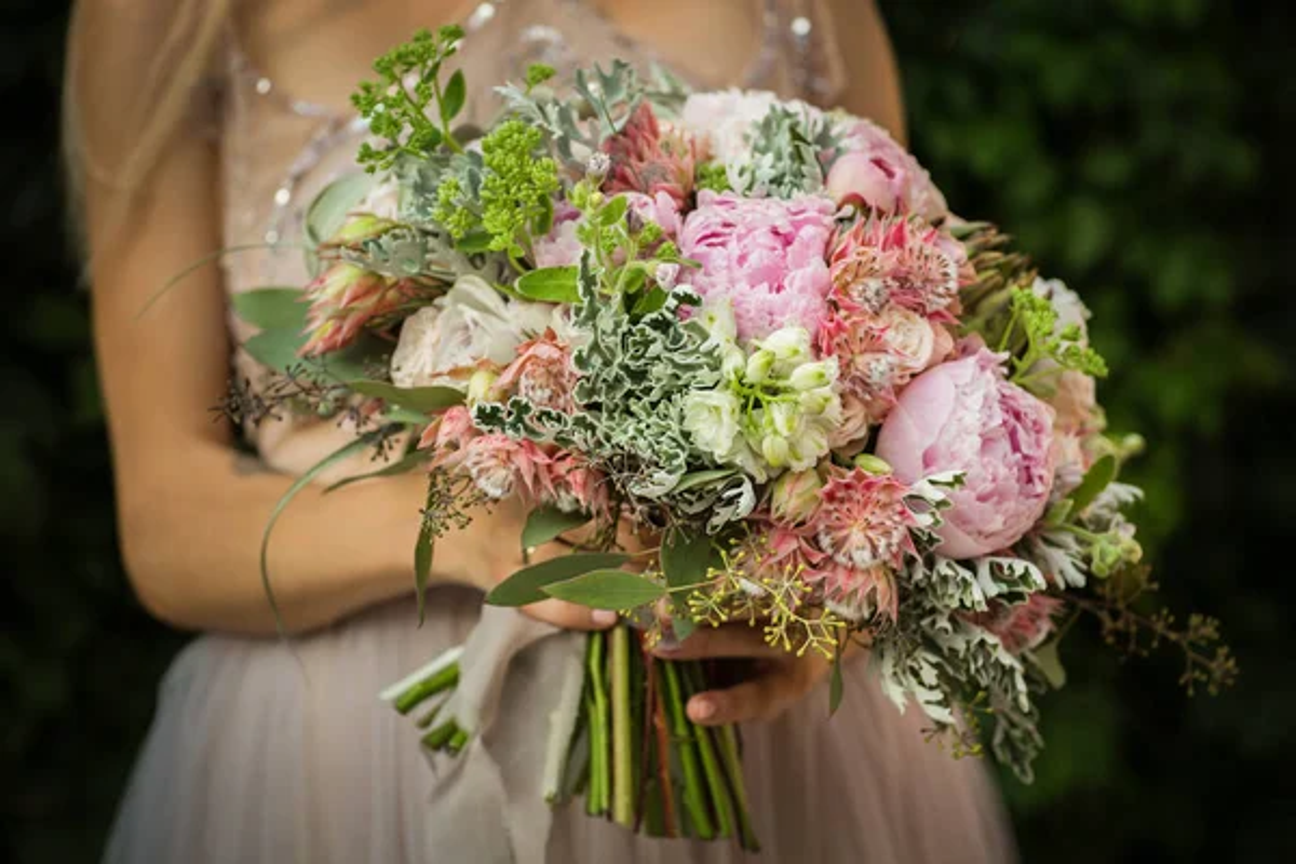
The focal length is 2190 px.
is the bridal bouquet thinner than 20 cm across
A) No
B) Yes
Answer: A
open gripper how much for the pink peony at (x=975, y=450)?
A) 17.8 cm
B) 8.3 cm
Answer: B
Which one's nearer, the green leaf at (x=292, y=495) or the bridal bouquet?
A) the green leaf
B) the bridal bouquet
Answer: B
